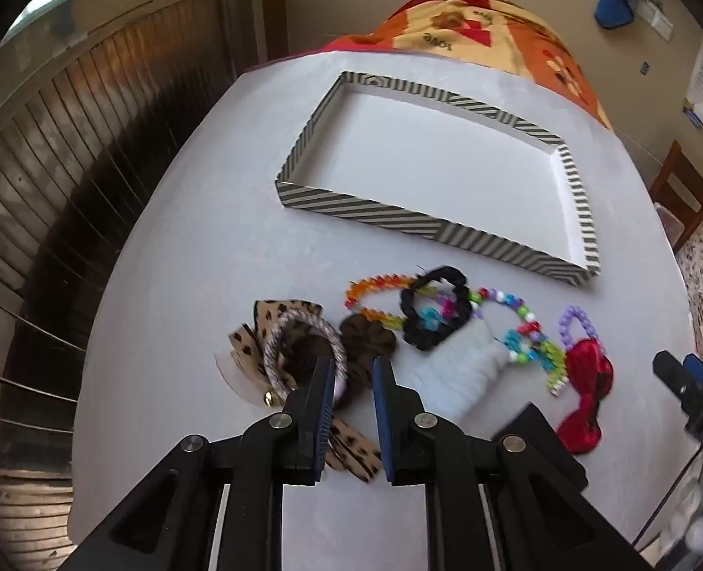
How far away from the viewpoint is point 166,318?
208 mm

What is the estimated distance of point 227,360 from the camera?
197 millimetres

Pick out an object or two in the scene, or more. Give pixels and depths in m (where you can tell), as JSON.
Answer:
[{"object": "purple bead bracelet", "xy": [578, 323]}, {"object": "multicolour bead bracelet", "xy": [514, 314]}, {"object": "black scrunchie", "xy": [434, 312], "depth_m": 0.216}, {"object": "brown scrunchie", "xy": [366, 347], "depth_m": 0.192}, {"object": "striped tray", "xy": [368, 208], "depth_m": 0.234}, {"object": "white table", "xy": [175, 305], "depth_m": 0.214}]

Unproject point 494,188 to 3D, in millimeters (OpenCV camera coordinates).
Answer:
(163, -113, 292)

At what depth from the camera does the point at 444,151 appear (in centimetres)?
31.3

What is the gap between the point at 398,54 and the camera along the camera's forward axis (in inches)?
13.66

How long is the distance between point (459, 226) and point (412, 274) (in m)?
0.06

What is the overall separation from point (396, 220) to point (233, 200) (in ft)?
0.52

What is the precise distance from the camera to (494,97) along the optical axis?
0.34 m

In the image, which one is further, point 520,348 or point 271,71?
point 271,71

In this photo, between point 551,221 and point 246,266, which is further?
point 551,221

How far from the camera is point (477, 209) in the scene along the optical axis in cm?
27.4

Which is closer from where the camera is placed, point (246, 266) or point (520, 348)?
point (520, 348)

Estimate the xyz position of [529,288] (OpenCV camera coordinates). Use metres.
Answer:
(0.169, 0.002, 0.239)

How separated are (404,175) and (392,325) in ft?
0.54

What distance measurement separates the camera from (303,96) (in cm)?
34.6

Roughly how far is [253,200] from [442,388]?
0.23 meters

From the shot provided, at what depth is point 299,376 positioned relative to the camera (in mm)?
182
